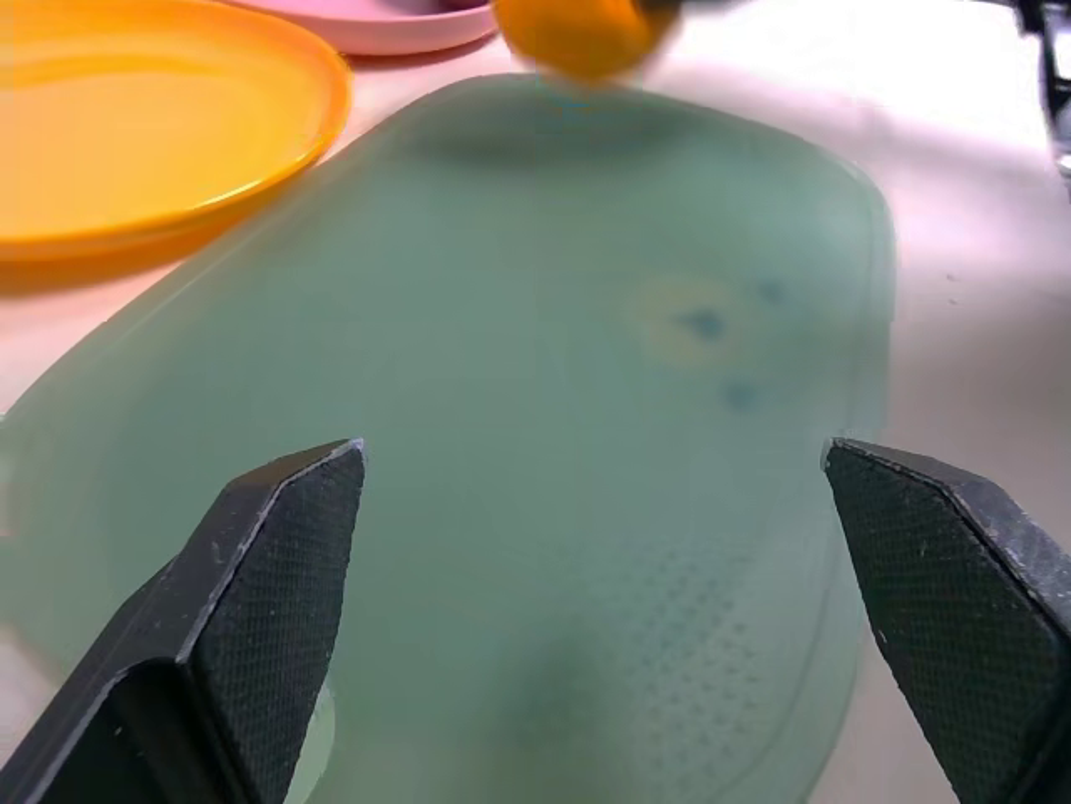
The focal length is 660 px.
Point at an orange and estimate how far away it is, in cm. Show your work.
Position in the image: (586, 41)
Opposite edges: (506, 41), (661, 41)
Apparent span = 661 - 506 = 155 px
Physical span ~ 5.8 cm
Depth = focal length * physical span / apparent span = 660 * 5.8 / 155 = 24.7 cm
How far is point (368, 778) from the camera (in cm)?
11.4
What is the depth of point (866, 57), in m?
0.40
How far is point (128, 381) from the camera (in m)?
0.17
